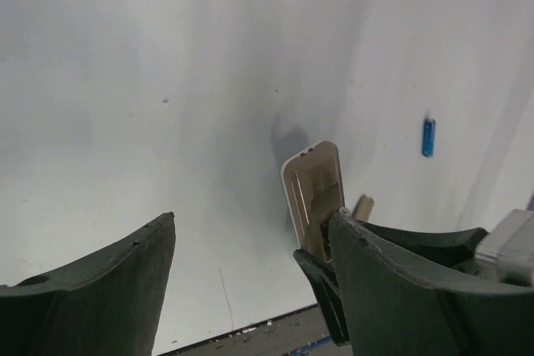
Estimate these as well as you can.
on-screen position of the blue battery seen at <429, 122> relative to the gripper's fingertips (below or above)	above
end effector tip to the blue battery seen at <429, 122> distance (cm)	28.1
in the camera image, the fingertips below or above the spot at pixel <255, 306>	above
